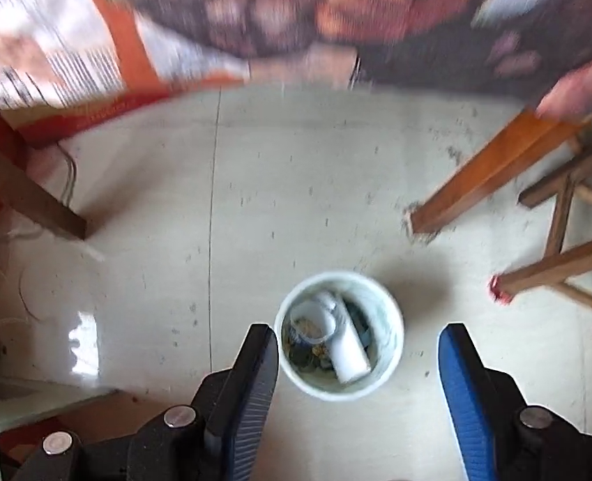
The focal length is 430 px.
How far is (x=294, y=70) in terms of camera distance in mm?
252

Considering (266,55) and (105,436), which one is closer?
(266,55)

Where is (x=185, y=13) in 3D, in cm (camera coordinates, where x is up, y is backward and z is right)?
(11.7, -19.7, -6.2)

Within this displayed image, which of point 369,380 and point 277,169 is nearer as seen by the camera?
point 369,380

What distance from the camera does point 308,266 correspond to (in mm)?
785

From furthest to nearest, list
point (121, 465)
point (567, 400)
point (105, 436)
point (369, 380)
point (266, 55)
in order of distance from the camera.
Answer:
point (567, 400) > point (105, 436) > point (369, 380) > point (266, 55) > point (121, 465)

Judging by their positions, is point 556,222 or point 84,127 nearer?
point 556,222

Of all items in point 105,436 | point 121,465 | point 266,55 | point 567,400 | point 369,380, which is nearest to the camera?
point 121,465

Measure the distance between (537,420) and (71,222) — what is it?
795 millimetres

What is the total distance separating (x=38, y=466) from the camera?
0.201 ft

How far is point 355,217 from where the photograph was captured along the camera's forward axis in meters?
0.814

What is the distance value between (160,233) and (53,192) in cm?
26.5

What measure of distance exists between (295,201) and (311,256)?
110 millimetres

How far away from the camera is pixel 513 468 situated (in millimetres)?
63

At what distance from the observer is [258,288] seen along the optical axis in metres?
0.771

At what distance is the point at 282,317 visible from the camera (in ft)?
1.927

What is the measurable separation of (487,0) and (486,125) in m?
0.792

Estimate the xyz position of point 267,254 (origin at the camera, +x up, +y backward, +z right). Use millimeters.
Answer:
(-26, -786, -53)

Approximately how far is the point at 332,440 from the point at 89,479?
727mm

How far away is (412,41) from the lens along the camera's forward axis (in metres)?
0.220

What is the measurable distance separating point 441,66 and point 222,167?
0.624m

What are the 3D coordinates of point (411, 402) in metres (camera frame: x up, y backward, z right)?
(-0.304, -0.736, 0.207)

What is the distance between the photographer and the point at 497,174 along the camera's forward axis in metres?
0.488
